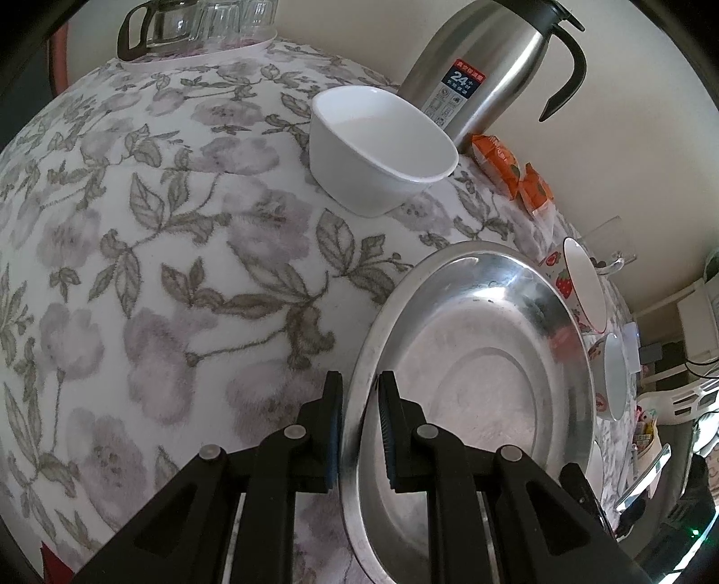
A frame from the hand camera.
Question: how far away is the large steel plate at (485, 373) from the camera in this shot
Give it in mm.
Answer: Roughly 165 mm.

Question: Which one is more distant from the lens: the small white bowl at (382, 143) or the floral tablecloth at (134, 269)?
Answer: The small white bowl is further.

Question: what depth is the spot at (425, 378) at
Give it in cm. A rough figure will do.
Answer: The depth is 15 cm.

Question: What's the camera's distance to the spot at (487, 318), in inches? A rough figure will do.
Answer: That's 7 in.

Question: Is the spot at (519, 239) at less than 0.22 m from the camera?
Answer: No

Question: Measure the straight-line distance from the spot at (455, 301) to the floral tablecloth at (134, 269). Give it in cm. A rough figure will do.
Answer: That's roughly 21 cm.

